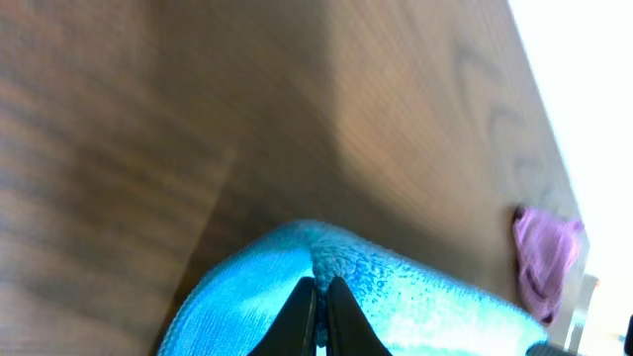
Query: does point (445, 15) exceed 7 inches in distance from the camera
Yes or no?
Result: yes
Query: Tell me which of point (104, 30) and point (283, 98) is more distant from the lens.
Result: Point (283, 98).
Query: I want the one farther from the camera, point (344, 325) or point (403, 229).
Result: Point (403, 229), it's more distant.
Query: Which is the more distant of point (7, 112) and point (225, 226)?
Result: Point (225, 226) is the farther one.
Query: Can you measure point (344, 325) to point (104, 30)? Roughly is fine.
Result: That's roughly 5 inches.
Query: Based on this photo, what's the distance between point (225, 226) and point (445, 15)? Roughly is fine.
Result: I'd say 9 inches.
Query: What's the 3D distance point (7, 112) to point (403, 229)? Roughly is fine.
Result: 9 inches
